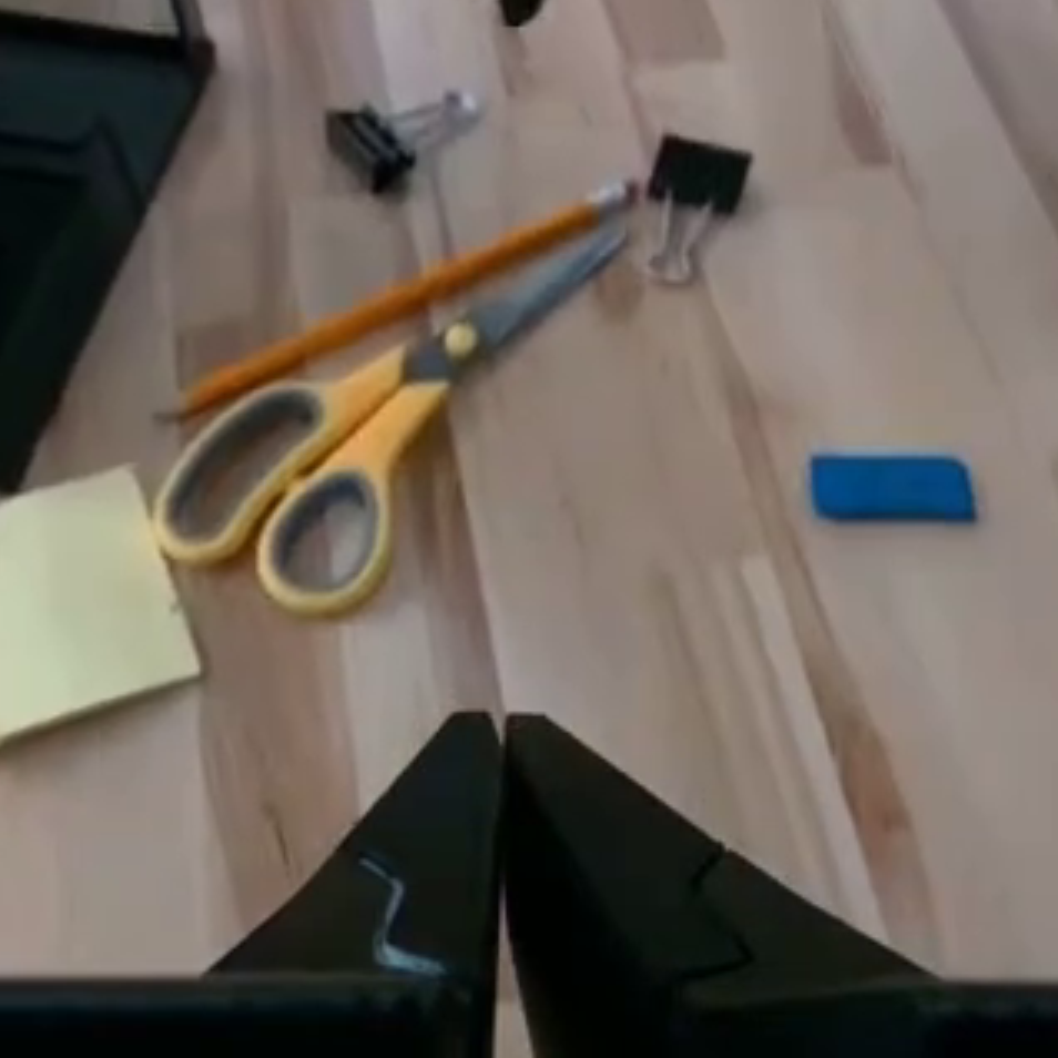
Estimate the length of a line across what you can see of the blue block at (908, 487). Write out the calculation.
Real size ≈ 5.1 cm
Edges: (806, 485), (972, 489)
Apparent size = √((972 - 806)² + (489 - 485)²) = 166 px
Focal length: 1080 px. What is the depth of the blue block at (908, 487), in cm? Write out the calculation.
Distance from the camera = focal length · real size / apparent size = 1080 · 5.1 / 166 = 33.2 cm
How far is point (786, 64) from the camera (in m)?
0.41
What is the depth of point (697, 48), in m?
0.42
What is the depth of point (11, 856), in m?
0.30
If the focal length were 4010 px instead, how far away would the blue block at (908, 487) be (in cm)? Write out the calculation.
Distance from the camera = focal length · real size / apparent size = 4010 · 5.1 / 166 = 123.2 cm
